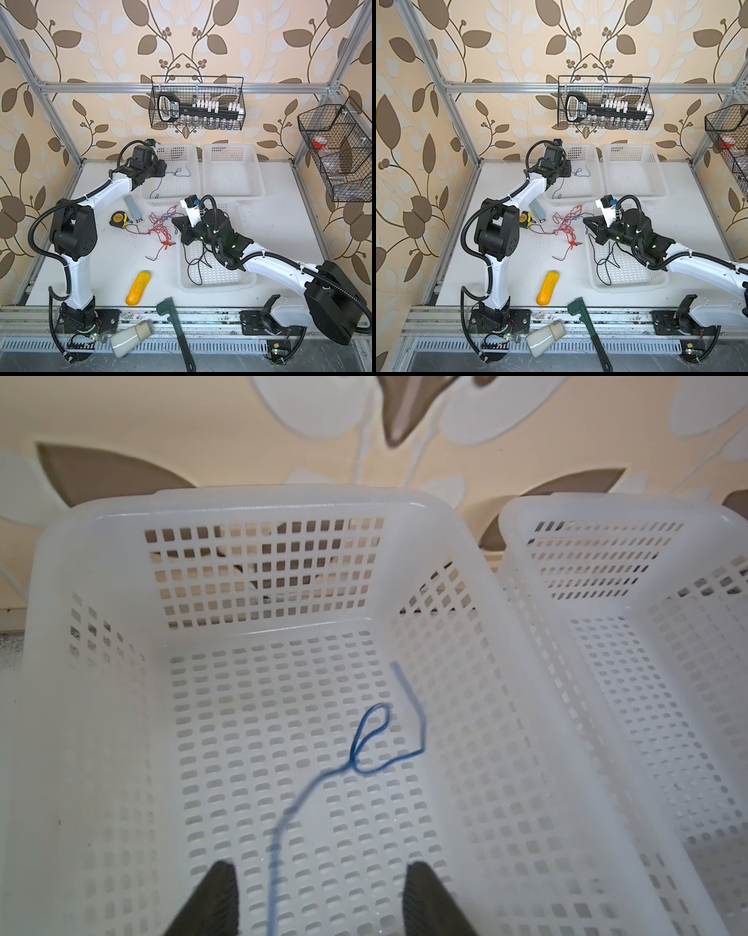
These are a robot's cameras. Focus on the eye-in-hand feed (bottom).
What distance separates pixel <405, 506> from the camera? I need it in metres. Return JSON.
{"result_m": 0.272}
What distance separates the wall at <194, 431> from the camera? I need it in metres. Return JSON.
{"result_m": 0.207}
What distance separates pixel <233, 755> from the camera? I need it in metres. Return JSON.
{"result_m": 0.250}
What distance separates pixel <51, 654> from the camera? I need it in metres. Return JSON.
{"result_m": 0.151}
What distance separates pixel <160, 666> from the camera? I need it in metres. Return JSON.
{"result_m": 0.255}
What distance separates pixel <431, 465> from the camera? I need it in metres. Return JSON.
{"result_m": 0.278}
